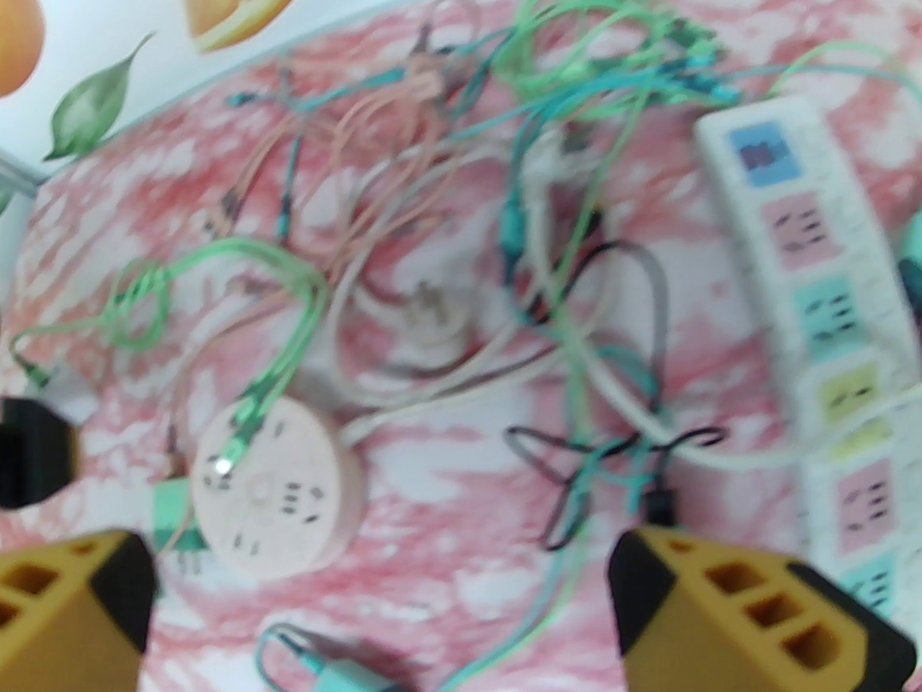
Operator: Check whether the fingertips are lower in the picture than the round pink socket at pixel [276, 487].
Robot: Yes.
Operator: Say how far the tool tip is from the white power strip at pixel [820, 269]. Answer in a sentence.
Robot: The gap between the jaw tips and the white power strip at pixel [820, 269] is about 21.5 cm.
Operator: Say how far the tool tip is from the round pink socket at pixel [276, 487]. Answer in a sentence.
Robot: The gap between the jaw tips and the round pink socket at pixel [276, 487] is about 18.2 cm.
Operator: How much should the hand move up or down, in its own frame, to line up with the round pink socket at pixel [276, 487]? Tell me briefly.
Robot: Shift 11.2 cm down.
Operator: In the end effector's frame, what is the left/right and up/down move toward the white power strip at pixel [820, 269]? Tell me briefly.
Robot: The gripper should go 18.8 cm right and 2.6 cm up.
